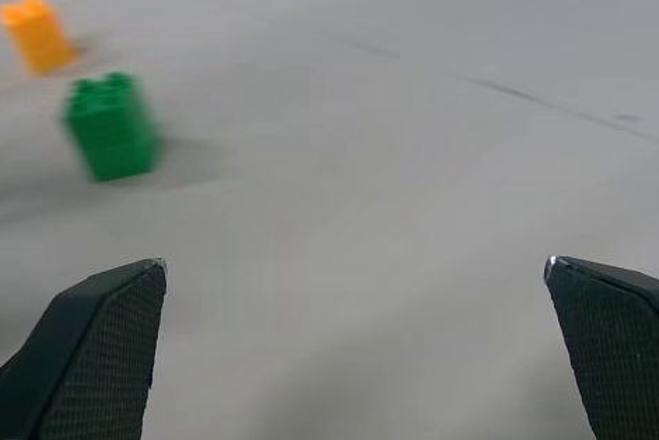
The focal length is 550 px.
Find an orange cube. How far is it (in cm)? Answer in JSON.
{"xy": [38, 32], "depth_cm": 34.8}
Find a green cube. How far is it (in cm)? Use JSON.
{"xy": [112, 126], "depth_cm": 23.9}
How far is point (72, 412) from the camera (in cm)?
6.3
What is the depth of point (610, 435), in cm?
8.1
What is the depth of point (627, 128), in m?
0.21
